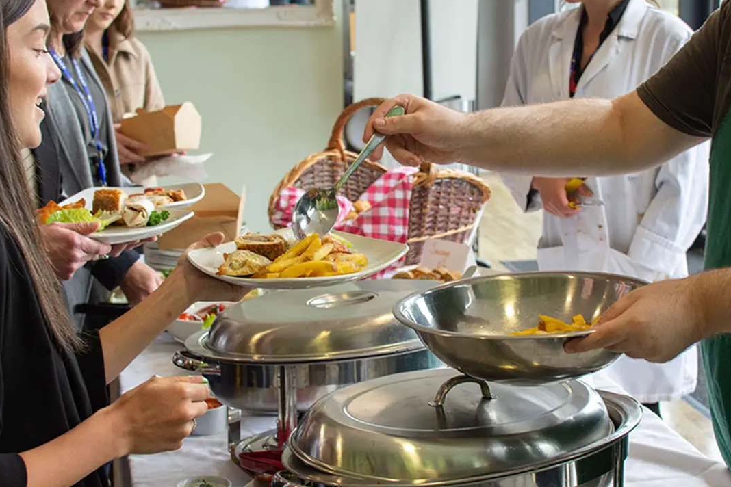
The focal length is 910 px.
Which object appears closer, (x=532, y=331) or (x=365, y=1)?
(x=532, y=331)

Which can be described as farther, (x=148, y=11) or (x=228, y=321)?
(x=148, y=11)

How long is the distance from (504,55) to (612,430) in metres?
7.48

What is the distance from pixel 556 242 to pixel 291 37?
6.89 feet

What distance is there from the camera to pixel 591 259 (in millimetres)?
2456

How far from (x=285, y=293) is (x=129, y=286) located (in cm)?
96

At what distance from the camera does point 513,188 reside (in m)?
2.68

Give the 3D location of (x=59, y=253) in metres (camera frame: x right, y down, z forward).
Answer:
(-0.49, 0.02, 1.47)

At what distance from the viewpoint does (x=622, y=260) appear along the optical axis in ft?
7.90

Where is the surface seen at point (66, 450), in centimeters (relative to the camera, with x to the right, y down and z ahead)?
(-30, 21, 92)

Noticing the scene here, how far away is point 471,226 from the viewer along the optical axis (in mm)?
2259

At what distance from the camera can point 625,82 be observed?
2.42 metres

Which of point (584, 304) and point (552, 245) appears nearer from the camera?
point (584, 304)

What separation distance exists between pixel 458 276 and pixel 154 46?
2.89 m

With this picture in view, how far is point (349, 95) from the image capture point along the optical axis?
433 cm

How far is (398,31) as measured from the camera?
169 inches

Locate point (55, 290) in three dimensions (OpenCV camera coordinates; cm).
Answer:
(-34, 5, 101)

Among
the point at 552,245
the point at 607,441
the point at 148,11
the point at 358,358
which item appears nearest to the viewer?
the point at 607,441

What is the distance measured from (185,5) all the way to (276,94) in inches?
22.8

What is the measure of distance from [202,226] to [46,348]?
1219 millimetres

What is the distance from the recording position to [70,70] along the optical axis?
225 cm

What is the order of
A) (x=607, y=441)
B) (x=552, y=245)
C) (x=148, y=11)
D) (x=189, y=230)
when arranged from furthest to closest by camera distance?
1. (x=148, y=11)
2. (x=552, y=245)
3. (x=189, y=230)
4. (x=607, y=441)

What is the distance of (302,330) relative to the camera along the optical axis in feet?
3.67
